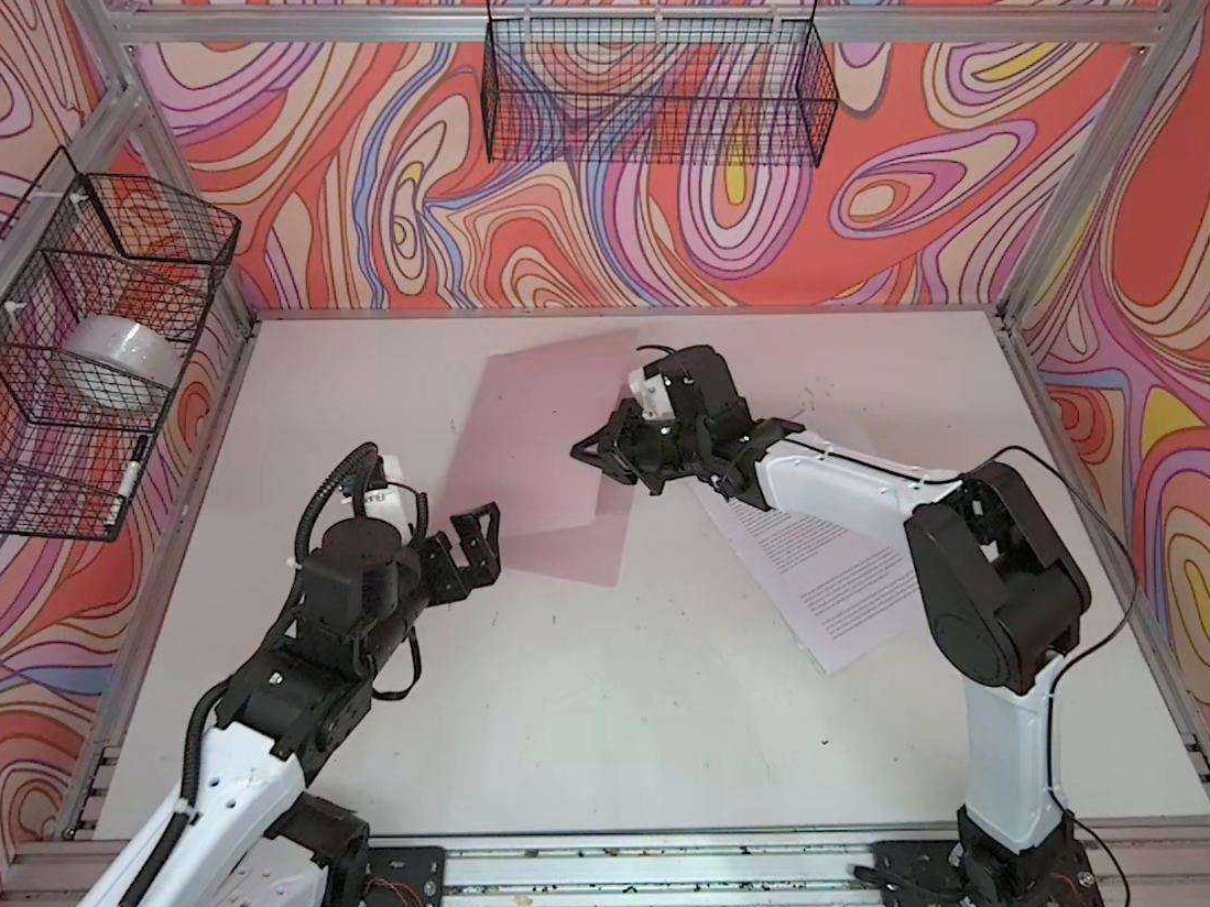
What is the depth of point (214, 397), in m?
1.189
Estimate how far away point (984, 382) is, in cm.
116.3
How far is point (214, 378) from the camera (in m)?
1.203
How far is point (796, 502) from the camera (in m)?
0.690
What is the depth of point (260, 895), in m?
0.586
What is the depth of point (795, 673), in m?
0.882
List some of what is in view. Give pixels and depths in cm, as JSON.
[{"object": "white tape roll", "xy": [106, 357], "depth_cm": 72.0}]
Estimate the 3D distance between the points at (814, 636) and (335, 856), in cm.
53.4
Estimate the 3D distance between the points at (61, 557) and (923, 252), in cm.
118.3
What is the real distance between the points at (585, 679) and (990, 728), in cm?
42.3
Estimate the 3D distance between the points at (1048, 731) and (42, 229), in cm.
96.4
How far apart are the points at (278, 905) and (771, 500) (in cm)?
49.2
